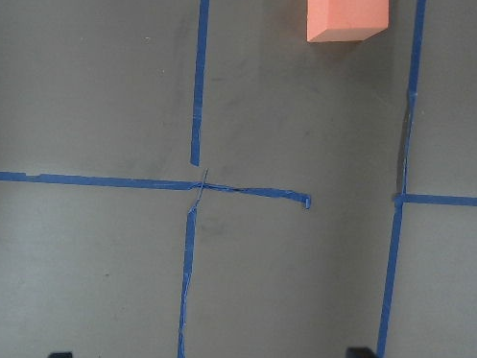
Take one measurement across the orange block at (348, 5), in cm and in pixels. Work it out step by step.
Real size ≈ 8.1 cm
Opposite edges: (307, 5), (389, 5)
Size in pixels = 389 - 307 = 82 px
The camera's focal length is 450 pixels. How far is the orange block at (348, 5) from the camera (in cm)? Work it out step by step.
Depth = focal length · real size / size in pixels = 450 · 8.1 / 82 = 44.5 cm
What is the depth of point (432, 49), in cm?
49.0
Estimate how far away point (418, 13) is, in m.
0.48
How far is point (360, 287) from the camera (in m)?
0.52
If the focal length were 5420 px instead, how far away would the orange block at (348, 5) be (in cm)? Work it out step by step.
Depth = focal length · real size / size in pixels = 5420 · 8.1 / 82 = 535.4 cm
